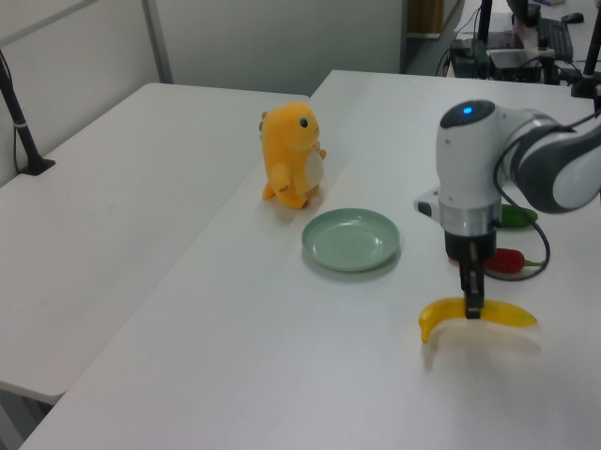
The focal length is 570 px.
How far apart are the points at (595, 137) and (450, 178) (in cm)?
18.1
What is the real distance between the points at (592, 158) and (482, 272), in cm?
25.7
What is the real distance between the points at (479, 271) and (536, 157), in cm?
21.5
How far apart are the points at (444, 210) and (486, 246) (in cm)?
8.5
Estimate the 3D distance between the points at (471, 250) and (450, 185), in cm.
11.4
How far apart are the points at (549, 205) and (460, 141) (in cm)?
13.6
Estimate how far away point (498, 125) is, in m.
0.742
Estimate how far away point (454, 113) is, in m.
0.757
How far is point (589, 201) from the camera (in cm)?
70.2
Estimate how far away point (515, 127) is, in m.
0.760
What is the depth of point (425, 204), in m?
0.864
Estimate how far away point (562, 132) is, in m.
0.719
